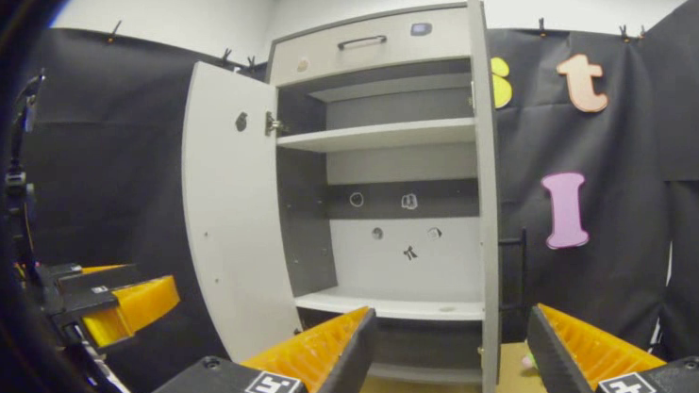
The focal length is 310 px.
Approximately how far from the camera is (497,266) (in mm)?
290

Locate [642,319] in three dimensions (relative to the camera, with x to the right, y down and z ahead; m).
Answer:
(1.190, 0.646, 0.727)

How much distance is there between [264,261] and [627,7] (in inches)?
77.69

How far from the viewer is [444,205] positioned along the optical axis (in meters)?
0.85

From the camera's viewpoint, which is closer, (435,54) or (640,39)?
(435,54)

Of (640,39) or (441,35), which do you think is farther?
(640,39)

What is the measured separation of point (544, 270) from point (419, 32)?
3.300 ft

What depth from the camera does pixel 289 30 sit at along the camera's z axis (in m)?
1.65

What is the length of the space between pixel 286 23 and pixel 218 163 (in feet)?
5.34

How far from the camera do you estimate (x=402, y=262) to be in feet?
3.00

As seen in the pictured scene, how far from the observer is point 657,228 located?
0.71 meters

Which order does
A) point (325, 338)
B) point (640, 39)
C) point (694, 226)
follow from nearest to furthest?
point (325, 338), point (694, 226), point (640, 39)

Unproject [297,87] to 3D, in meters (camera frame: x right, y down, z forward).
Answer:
(-0.149, -0.307, 0.724)

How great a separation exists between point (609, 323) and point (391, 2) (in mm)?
2170

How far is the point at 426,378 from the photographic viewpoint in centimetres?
63.2

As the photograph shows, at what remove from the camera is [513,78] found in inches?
38.24

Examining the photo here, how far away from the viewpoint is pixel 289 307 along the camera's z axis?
73.6cm

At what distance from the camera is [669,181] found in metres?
0.66

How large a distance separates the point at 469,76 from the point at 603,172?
713mm

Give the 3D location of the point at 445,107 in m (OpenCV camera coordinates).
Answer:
(0.263, -0.291, 0.798)

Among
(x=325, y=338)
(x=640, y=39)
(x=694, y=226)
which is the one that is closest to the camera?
(x=325, y=338)

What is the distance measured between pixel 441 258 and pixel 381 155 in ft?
1.32

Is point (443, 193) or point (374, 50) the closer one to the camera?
point (374, 50)
